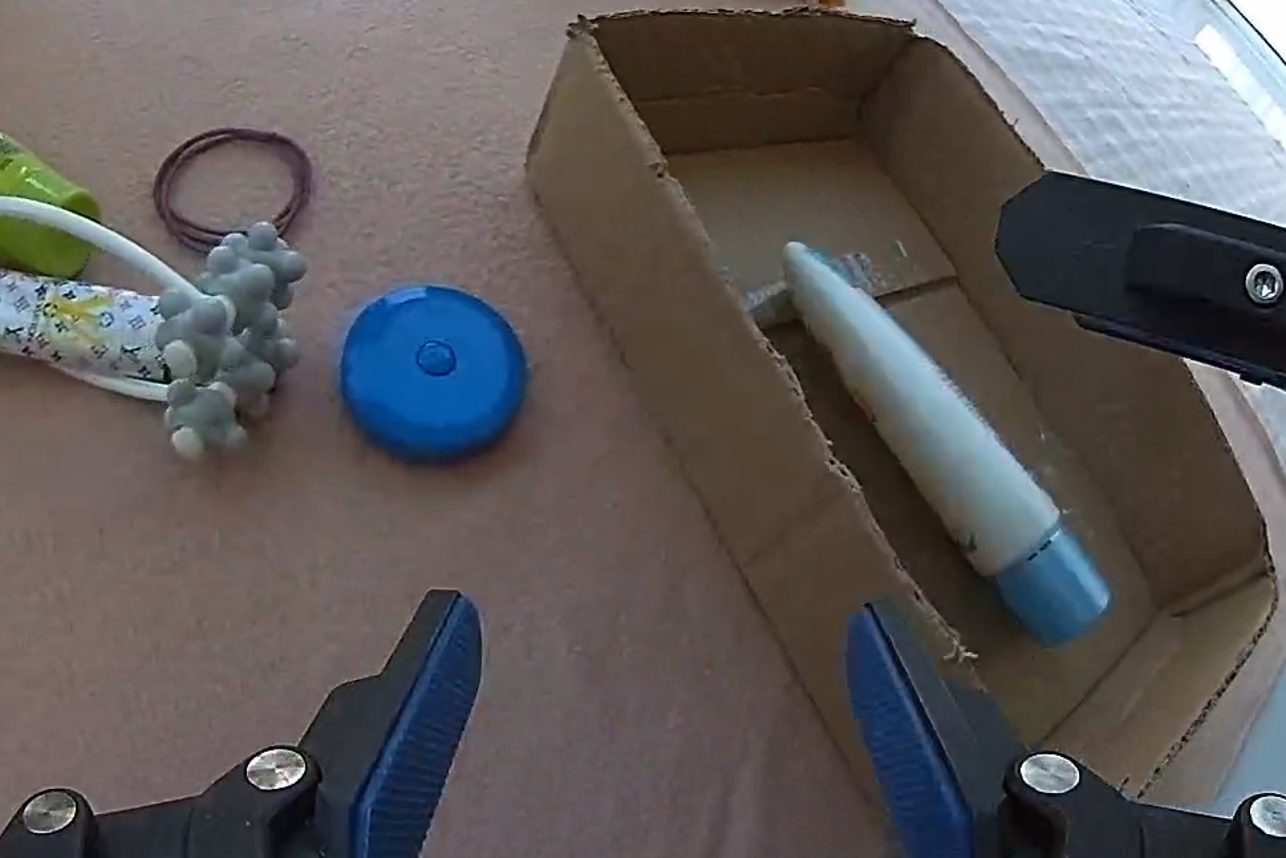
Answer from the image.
**In terms of depth, which comes first from the camera: the open cardboard box or the grey knobbly massager? Reply in plain English.**
It looks like the grey knobbly massager is nearer.

**how wide would u say the blue round tape measure is
Answer in cm. No need to be exact. Reply in plain English.**
My estimate is 5 cm.

**camera to the blue round tape measure distance pls
Answer in cm. No need to be exact. Reply in plain English.**
About 20 cm.

**What's the z-distance of the blue cap from the camera, in cm? No need to be exact. Reply in plain English.**
Maybe 20 cm.

